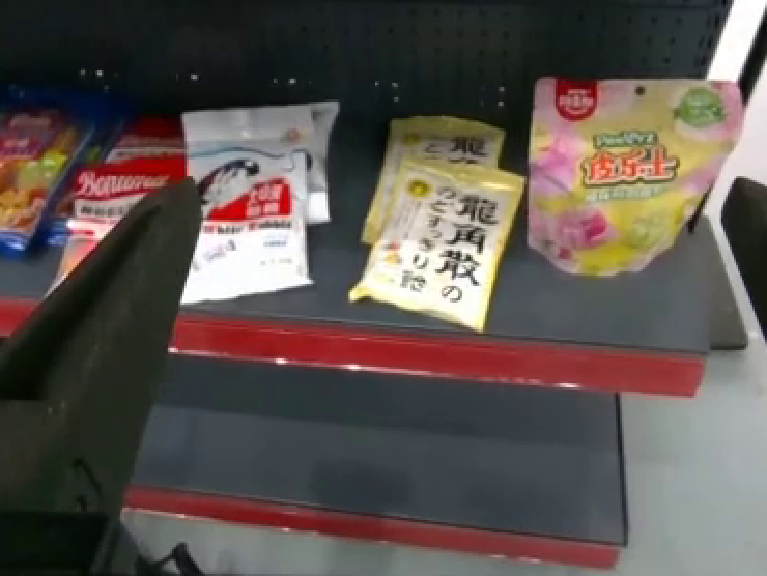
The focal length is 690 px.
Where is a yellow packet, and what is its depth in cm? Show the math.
Pixel: (438, 249)
Edge pixels: (386, 223), (499, 256)
Apparent size = √((499 − 386)² + (256 − 223)²) = 118 px
Physical size ≈ 11.6 cm
Depth = focal length × physical size / apparent size = 690 × 11.6 / 118 = 67.8 cm
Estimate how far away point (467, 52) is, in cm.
74.4
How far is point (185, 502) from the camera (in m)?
0.98
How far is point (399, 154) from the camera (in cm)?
75.6
